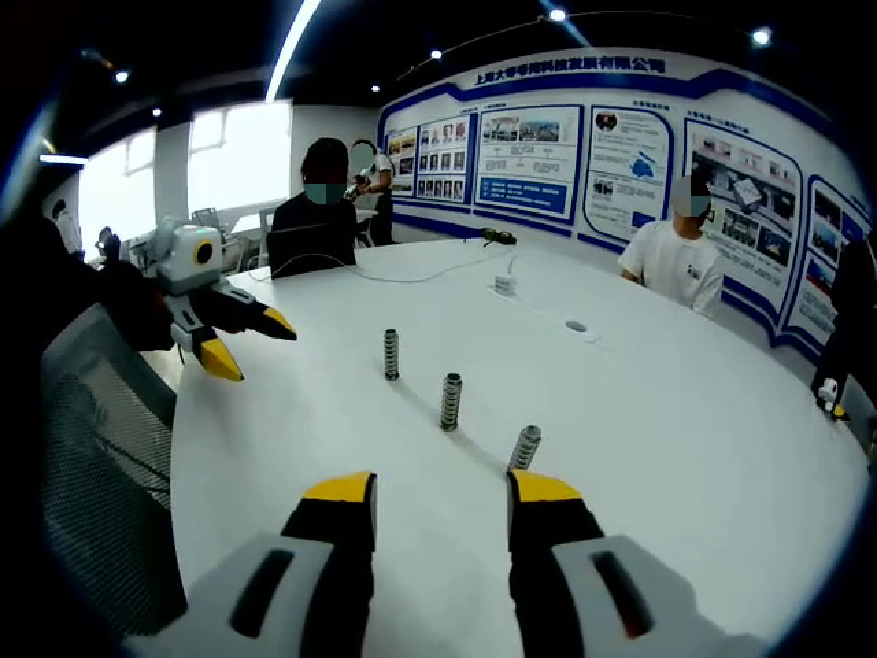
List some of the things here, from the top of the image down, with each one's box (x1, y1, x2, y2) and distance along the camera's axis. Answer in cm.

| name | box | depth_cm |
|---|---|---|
| framed wall poster | [475, 106, 584, 223] | 216.9 |
| framed wall poster | [582, 106, 673, 241] | 144.8 |
| framed wall poster | [415, 114, 474, 204] | 292.2 |
| framed wall poster | [385, 127, 418, 196] | 361.9 |
| black mesh chair | [258, 207, 277, 267] | 121.3 |
| black mesh chair | [355, 218, 373, 248] | 231.0 |
| metal spring | [384, 329, 399, 381] | 29.3 |
| metal spring | [440, 373, 463, 430] | 23.1 |
| metal spring | [508, 425, 541, 470] | 18.1 |

